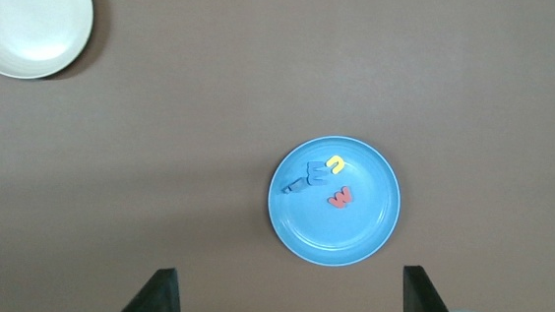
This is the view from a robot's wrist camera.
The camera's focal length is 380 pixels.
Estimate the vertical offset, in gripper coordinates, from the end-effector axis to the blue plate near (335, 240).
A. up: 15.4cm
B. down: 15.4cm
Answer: B
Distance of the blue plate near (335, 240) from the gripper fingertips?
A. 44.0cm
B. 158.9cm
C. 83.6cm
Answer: A
